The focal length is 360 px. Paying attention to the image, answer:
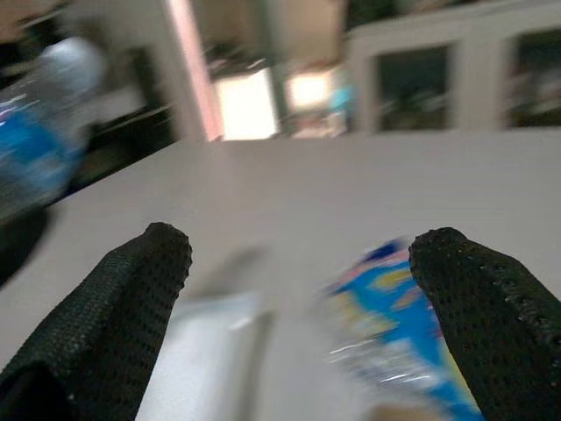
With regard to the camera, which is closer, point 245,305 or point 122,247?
point 122,247

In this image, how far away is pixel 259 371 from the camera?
0.227 m

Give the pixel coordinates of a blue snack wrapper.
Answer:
[394, 325]

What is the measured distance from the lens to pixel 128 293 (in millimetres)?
66

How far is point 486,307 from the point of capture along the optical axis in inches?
2.73

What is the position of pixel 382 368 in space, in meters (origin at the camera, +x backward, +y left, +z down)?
(-0.201, -0.060, 0.092)

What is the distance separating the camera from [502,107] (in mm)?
939

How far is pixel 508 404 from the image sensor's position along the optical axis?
64 millimetres

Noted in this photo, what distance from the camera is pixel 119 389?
0.205 ft

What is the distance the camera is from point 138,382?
0.069 meters

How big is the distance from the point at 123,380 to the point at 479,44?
1084 millimetres

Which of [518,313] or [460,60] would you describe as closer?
[518,313]

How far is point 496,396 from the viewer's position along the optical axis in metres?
0.067

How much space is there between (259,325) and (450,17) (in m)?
0.959

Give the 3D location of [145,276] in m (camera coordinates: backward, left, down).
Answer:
(-0.074, 0.028, 0.015)

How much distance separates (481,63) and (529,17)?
0.127 m
